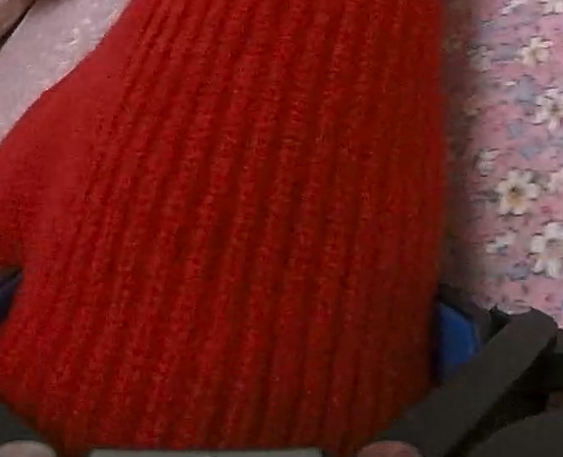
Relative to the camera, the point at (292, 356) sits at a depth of 3.7 in.
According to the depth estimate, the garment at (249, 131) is 4.1 in from the camera.
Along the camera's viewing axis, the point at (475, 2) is 6.8 in out.
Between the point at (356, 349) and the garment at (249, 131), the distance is 1.6 in.
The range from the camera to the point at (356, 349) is 3.9 in.
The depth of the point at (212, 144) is 4.0 in.
